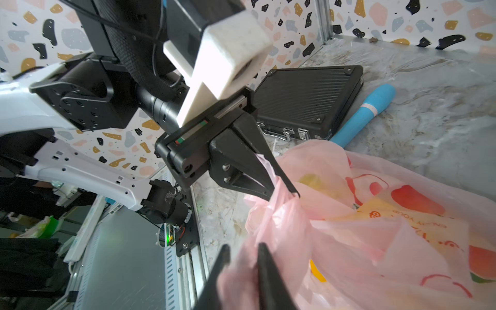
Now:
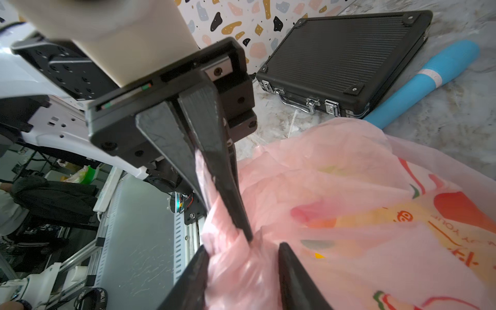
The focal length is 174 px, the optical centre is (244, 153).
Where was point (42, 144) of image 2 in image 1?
[41, 178]
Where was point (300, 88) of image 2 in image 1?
[277, 120]
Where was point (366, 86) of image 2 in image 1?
[326, 116]
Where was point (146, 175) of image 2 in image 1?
[140, 207]
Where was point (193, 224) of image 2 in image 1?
[186, 255]
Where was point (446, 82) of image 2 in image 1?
[380, 112]
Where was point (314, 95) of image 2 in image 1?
[289, 125]
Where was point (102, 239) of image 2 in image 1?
[75, 292]
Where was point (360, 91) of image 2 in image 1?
[323, 121]
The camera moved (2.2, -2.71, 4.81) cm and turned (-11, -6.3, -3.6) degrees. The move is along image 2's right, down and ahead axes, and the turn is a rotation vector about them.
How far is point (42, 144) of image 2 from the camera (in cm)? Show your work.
Match in image 1: (41, 178)
Lens distortion: small
Corrected for the turn = (41, 178) rotated by (11, 6.3, 3.6) degrees = (81, 133)
Parallax in x = 81 - 42 = 39 px
Pixels from centre = 81 - 244 = -163 px
Depth = (focal length · move right - pixels from centre · move ahead) / parallax = (174 · 2.2 - (-163) · 4.81) / 39 = (382.8 - (-784.03)) / 39 = 1166.83 / 39 = 29.9 cm
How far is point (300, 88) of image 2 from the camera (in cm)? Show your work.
Match in image 1: (277, 120)
Lens distortion: small
Corrected for the turn = (277, 120) rotated by (11, 6.3, 3.6) degrees = (303, 85)
Parallax in x = 303 - 300 = 3 px, too small to triangulate
Depth by eye ≈ 38.0 cm
